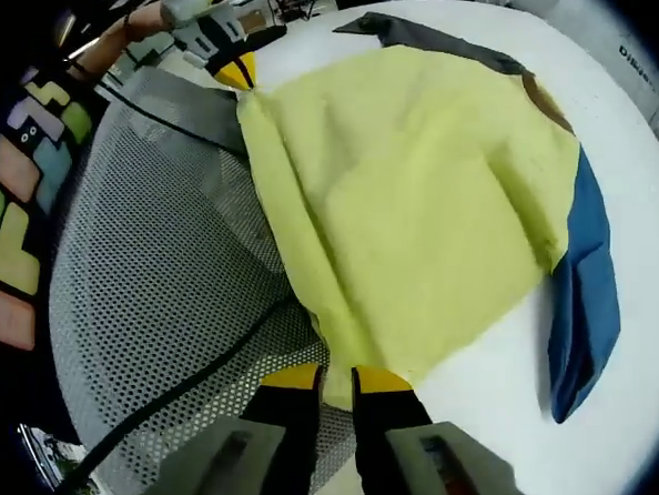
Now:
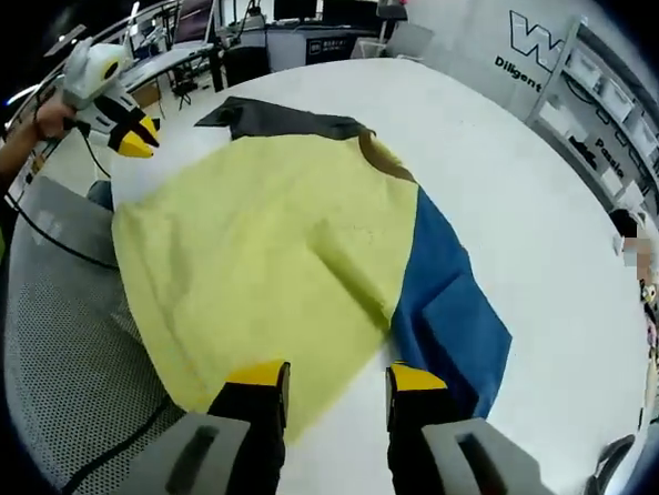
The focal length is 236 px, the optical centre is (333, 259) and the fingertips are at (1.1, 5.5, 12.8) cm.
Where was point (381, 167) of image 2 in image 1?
[545, 111]
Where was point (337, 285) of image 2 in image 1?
[511, 212]
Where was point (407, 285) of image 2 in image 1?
[568, 235]
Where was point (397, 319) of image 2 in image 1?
[562, 264]
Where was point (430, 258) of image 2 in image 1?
[586, 218]
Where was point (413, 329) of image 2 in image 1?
[572, 278]
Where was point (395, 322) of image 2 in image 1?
[559, 267]
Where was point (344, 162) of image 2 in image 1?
[510, 95]
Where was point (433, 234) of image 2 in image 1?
[588, 195]
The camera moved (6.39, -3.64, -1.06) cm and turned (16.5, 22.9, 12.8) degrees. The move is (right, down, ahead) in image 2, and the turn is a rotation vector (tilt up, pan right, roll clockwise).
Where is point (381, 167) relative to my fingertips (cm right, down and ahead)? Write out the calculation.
Match in image 1: (545, 111)
Lens distortion: too large to triangulate
Estimated depth ≈ 27.7 cm
Right of the camera ≈ 6.0 cm
Down from the camera ≈ -11.7 cm
From the fingertips = (right, down, depth) - fingertips = (6.0, -11.7, 27.7) - (1.1, 5.5, 12.8) = (4.9, -17.2, 14.9) cm
If I closed now, would that point be between the fingertips? no
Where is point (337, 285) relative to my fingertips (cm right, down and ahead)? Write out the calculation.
Match in image 1: (511, 212)
Lens distortion: too large to triangulate
Estimated depth ≈ 20.9 cm
Right of the camera = (x - centre x) × depth / focal length = (337 - 333) × 20.9 / 236 = 0.4 cm
Down from the camera = (y - centre y) × depth / focal length = (285 - 259) × 20.9 / 236 = 2.3 cm
From the fingertips = (right, down, depth) - fingertips = (0.4, 2.3, 20.9) - (1.1, 5.5, 12.8) = (-0.7, -3.2, 8.1) cm
If I closed now, would that point be between the fingertips? no
